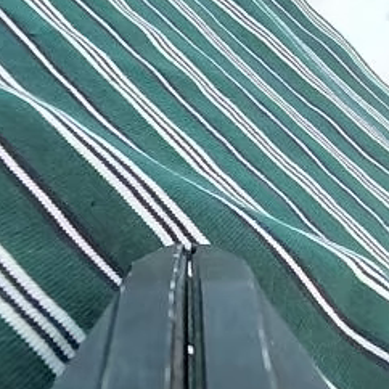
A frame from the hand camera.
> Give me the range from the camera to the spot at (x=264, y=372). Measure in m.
0.061m
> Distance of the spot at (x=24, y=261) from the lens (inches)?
3.7in
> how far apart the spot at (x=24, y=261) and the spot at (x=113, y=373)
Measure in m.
0.039m
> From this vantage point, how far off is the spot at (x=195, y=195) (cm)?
12.1cm
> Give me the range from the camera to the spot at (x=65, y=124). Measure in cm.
11.7cm
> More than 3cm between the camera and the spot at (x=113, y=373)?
yes
